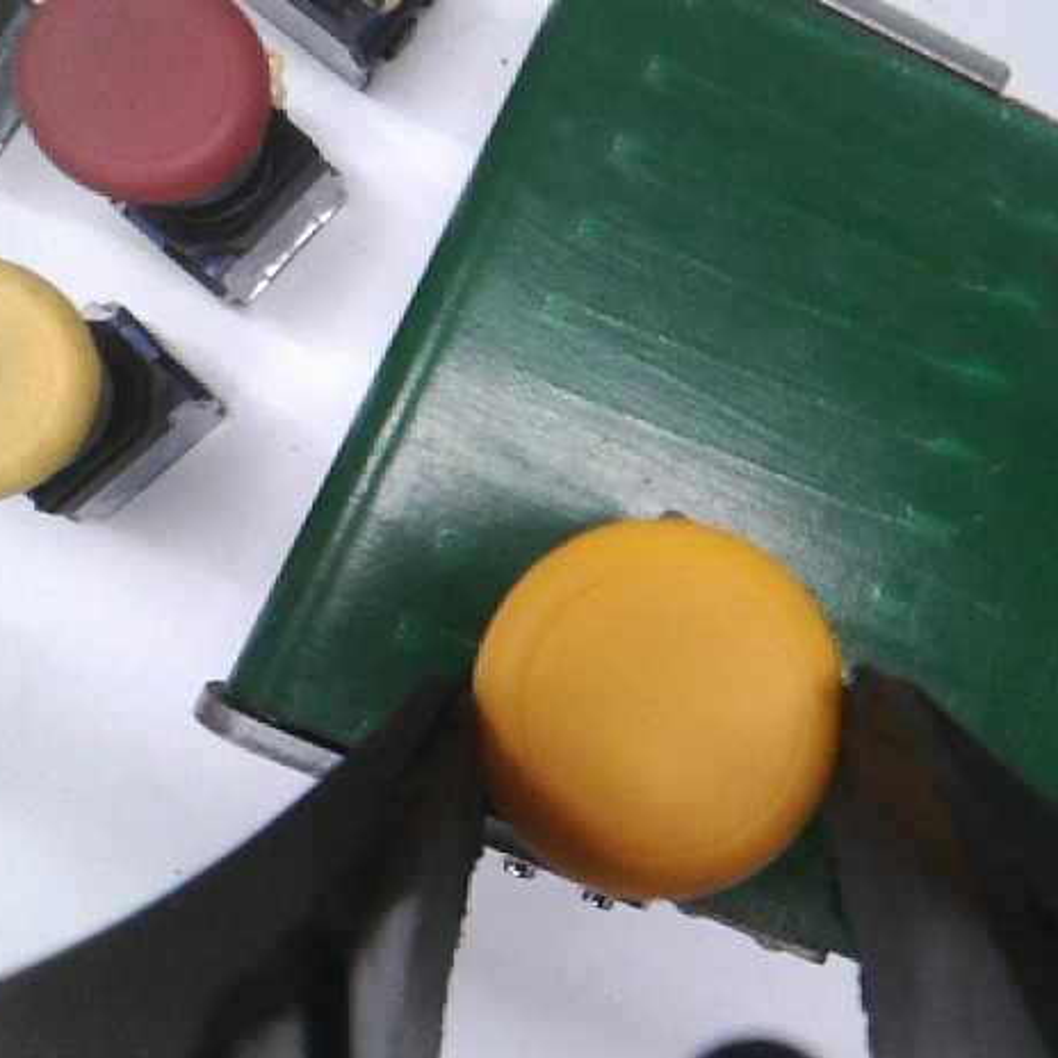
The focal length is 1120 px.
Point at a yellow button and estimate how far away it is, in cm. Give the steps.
Pixel: (655, 682)
Opposite edges: (658, 521), (658, 897)
Apparent size = 897 - 521 = 376 px
Physical size ≈ 4.1 cm
Depth = focal length * physical size / apparent size = 1120 * 4.1 / 376 = 12.2 cm
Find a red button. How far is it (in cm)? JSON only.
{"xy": [144, 92], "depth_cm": 17.6}
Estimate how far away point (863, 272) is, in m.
0.197
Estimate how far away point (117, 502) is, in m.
0.239
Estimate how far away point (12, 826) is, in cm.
24.0
